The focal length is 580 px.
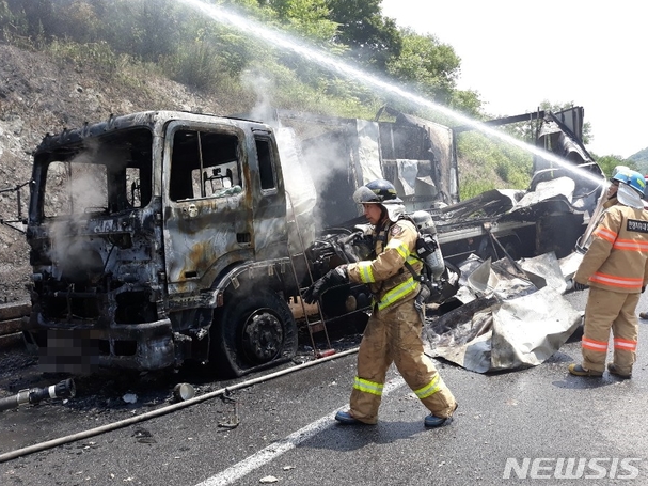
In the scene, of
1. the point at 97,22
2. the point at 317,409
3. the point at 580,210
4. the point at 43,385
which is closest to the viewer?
the point at 317,409

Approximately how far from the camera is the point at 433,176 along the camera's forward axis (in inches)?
394

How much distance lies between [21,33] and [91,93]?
2.04 metres

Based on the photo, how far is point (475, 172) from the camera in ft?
92.0

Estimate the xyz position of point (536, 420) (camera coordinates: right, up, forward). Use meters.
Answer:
(1.41, -1.18, 3.84)

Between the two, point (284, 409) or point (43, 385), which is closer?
point (284, 409)

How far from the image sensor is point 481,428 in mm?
3719

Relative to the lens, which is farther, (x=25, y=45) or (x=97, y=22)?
(x=97, y=22)

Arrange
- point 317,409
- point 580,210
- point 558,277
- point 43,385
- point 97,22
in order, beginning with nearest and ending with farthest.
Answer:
point 317,409 → point 43,385 → point 558,277 → point 580,210 → point 97,22

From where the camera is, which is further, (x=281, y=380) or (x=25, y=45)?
(x=25, y=45)

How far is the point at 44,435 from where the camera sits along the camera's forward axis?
156 inches

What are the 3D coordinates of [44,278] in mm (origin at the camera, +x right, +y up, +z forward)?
(-2431, -306, 4997)

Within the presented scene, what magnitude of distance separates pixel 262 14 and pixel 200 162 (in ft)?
48.7

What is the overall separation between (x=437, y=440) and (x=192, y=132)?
124 inches

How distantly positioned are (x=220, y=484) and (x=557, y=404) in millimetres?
2500

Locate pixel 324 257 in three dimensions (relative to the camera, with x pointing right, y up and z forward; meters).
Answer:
(0.00, -0.15, 5.73)

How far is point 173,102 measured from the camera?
44.2 feet

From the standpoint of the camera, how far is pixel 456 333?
586cm

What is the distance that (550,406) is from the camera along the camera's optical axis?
4.11 metres

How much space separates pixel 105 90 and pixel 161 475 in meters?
10.6

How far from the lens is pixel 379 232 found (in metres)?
4.06

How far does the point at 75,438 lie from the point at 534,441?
2878 mm

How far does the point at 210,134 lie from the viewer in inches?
199
